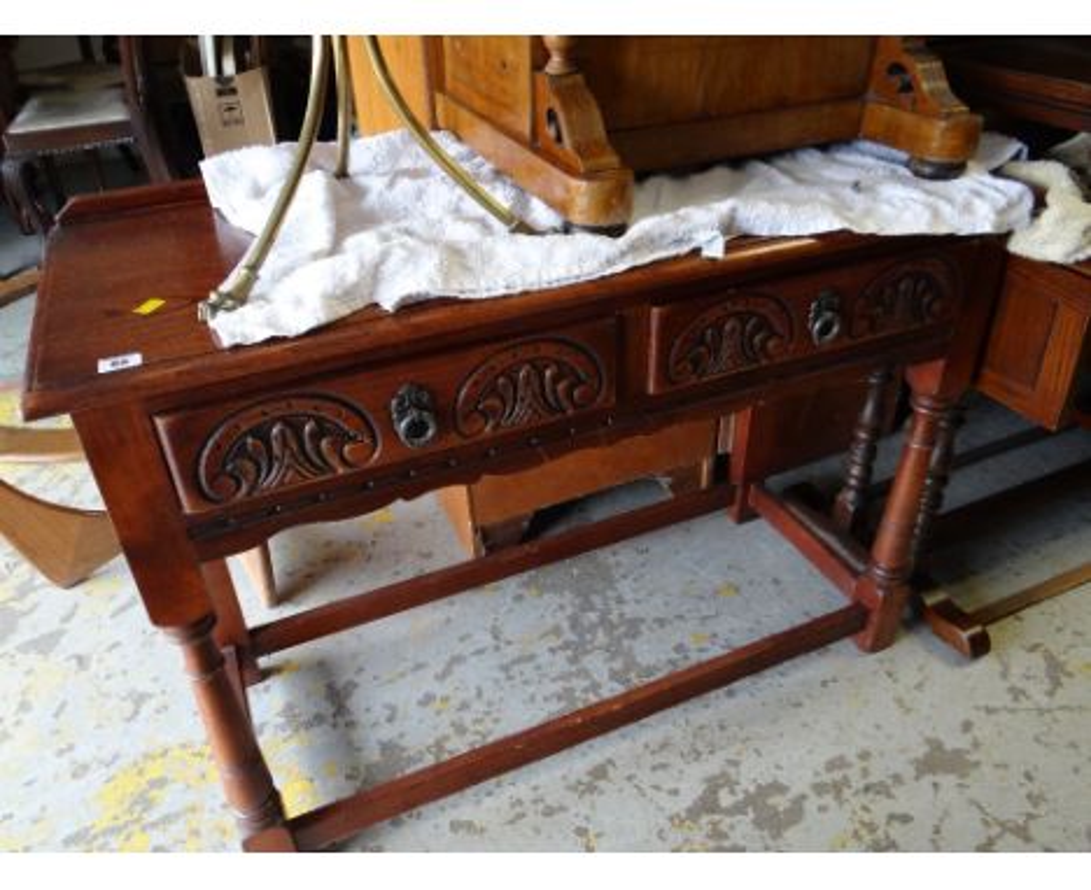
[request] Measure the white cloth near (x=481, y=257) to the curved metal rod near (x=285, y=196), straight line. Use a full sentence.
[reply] Measured point to point, the white cloth near (x=481, y=257) and the curved metal rod near (x=285, y=196) are 23 cm apart.
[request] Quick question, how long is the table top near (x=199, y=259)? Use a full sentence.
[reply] At full length, the table top near (x=199, y=259) measures close to 99 cm.
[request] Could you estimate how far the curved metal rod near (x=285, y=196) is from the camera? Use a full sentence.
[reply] The curved metal rod near (x=285, y=196) lies at roughly 149 cm from the camera.
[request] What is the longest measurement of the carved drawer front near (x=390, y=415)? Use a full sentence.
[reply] Measured end to end, the carved drawer front near (x=390, y=415) is approximately 51 cm.
